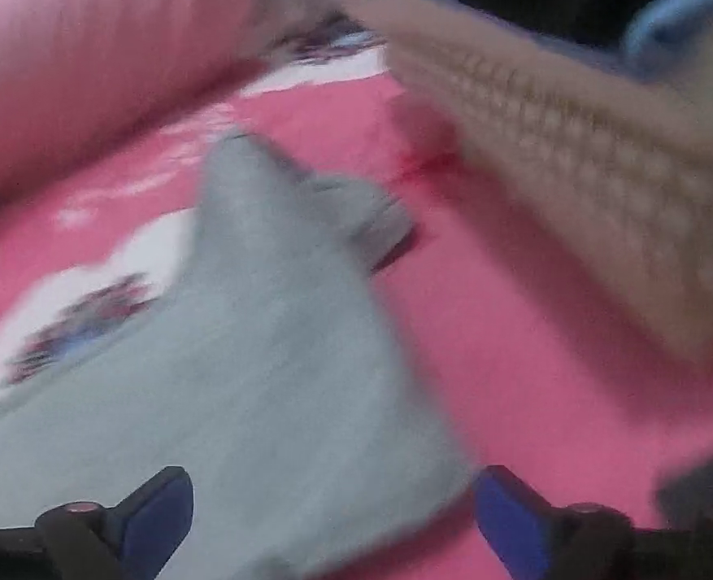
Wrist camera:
Q: distance camera the point at (x=539, y=429)
A: Depth: 22.1 centimeters.
Q: Need depth of the point at (x=59, y=442) from the camera.
A: It's 30.2 centimeters away.
Q: I want to know how far the point at (x=189, y=311) is from the camera.
A: 34.7 centimeters.
Q: From this vantage point, how far off is the point at (x=408, y=521)?
A: I'd estimate 19.9 centimeters.
Q: which is deeper the point at (x=271, y=431) or the point at (x=132, y=366)
A: The farther one is the point at (x=132, y=366).
